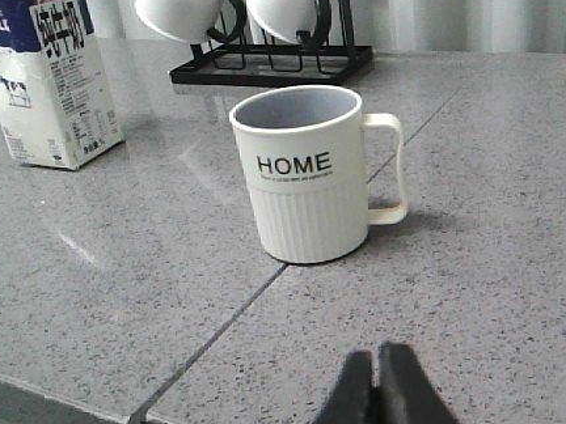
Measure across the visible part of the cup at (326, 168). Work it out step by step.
Actual size ~ 11.6 cm
Opposite edges: (306, 85), (348, 253)
Size in the image = sqrt((348 - 306)**2 + (253 - 85)**2) = 173 px
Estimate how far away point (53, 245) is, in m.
0.48
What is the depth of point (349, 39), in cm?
76.8
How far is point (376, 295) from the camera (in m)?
0.39
